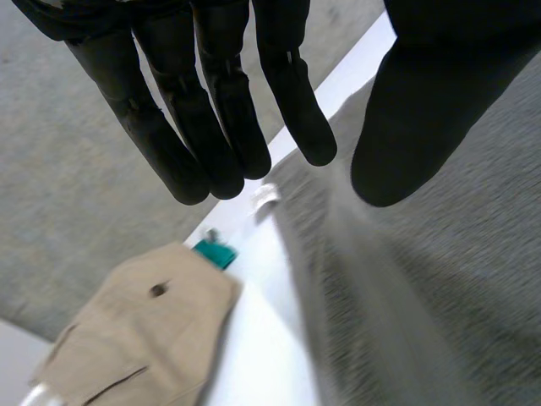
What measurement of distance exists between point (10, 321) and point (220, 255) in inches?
15.28

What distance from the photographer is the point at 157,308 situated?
0.306 metres

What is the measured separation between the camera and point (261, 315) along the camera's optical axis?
0.892ft

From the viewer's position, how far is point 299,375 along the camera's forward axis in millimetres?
205

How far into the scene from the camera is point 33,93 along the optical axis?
0.467 metres

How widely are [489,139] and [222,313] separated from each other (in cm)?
24.5

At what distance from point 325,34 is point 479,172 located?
525mm

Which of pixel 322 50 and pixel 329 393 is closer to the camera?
pixel 329 393

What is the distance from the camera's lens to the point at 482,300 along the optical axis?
15.8cm

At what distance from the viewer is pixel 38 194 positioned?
1.614ft

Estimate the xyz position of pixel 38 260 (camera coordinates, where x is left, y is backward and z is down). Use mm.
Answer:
(361, -510, 85)

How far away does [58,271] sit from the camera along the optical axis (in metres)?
0.523

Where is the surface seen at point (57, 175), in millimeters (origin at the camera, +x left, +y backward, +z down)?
(322, -495, -46)

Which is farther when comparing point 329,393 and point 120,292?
point 120,292

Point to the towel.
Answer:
[439, 287]

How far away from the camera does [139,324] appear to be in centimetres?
29.1

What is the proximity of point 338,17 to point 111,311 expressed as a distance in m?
0.628

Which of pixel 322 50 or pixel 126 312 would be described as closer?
pixel 126 312
